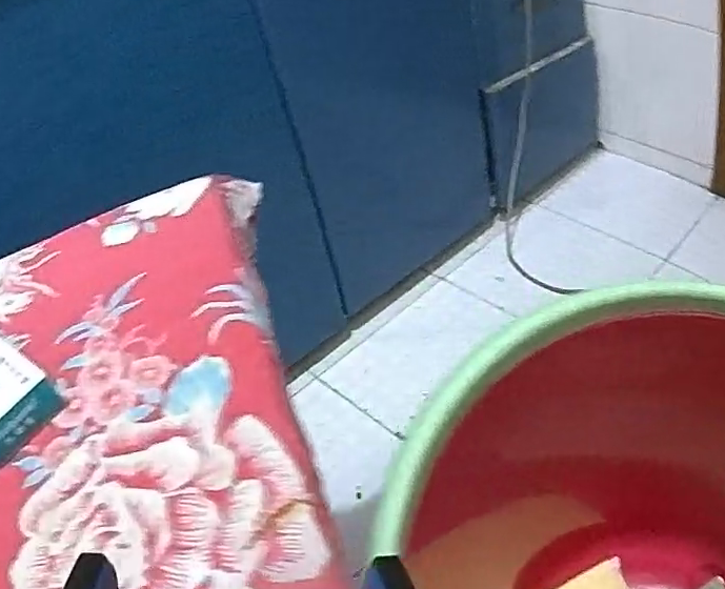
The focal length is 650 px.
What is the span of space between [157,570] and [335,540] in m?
0.059

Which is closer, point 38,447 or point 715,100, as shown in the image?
point 38,447

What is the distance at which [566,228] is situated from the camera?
1209 mm

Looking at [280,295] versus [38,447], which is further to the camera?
[280,295]

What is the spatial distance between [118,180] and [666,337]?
0.606 meters

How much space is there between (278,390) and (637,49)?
125.8 centimetres

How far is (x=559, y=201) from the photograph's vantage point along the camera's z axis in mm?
1273

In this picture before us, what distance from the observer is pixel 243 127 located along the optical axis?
2.562ft

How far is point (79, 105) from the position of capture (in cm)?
62.6

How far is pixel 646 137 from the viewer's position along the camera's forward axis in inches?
51.21

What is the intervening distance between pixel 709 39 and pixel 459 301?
28.99 inches

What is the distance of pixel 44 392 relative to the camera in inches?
9.76

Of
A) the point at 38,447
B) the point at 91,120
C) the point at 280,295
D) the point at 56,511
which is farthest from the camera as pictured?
the point at 280,295

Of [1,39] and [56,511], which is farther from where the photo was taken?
[1,39]

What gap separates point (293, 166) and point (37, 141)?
1.141 ft

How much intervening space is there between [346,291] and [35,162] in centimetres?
53.3

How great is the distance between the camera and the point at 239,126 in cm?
77.8

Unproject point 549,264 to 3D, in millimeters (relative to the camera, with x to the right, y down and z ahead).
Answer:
(339, -62, 1139)

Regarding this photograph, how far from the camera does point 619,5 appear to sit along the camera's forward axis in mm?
1158

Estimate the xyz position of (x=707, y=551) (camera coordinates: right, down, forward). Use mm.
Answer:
(243, 158, 370)

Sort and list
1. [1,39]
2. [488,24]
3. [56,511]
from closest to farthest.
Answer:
[56,511], [1,39], [488,24]

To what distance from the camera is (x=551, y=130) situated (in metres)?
1.244

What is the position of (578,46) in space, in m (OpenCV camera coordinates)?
(0.455, -0.516, 1.217)
